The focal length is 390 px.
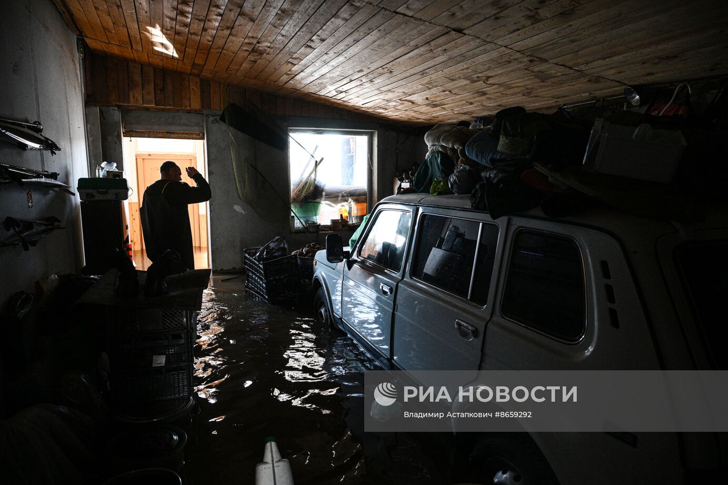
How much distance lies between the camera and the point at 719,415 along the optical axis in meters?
1.23

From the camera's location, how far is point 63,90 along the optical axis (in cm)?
474

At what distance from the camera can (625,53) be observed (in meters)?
4.04

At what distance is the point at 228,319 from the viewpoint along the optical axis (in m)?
5.48

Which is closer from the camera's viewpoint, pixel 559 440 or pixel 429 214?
pixel 559 440

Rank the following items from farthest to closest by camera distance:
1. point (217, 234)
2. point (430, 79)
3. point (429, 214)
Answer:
point (217, 234)
point (430, 79)
point (429, 214)

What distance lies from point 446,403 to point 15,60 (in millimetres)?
4020

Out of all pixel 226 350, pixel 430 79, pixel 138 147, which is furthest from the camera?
pixel 138 147

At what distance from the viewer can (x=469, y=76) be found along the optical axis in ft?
17.6

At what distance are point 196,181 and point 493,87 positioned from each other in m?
4.54

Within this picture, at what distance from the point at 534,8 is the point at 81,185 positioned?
202 inches

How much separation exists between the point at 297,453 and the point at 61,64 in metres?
5.26

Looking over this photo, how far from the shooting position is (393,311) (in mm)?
2964

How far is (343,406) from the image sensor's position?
3.31 meters

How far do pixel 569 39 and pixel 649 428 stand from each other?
3.87 meters

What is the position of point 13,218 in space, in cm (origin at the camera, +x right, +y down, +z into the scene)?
(-241, -17, 268)

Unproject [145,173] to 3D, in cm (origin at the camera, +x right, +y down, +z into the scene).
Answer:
(-593, -186, 1055)

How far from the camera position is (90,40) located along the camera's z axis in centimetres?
628

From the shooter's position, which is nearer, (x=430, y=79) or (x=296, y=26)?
(x=296, y=26)

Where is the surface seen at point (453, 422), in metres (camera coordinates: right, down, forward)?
(0.50, 1.00, 2.17)

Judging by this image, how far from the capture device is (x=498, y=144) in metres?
2.28

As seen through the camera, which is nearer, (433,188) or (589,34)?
(433,188)

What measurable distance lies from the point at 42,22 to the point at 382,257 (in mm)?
4138
